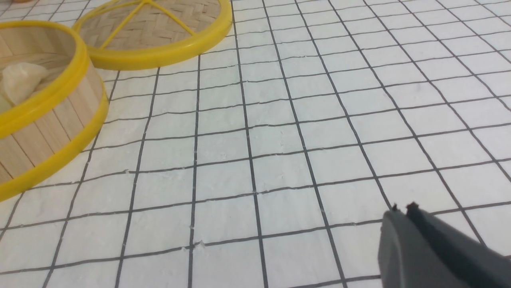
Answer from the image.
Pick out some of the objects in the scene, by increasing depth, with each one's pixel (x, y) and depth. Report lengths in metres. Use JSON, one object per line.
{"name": "yellow bamboo steamer basket", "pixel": [40, 135], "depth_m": 0.298}
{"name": "white dumpling", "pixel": [19, 81], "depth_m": 0.348}
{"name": "yellow woven steamer lid", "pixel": [117, 35], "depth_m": 0.453}

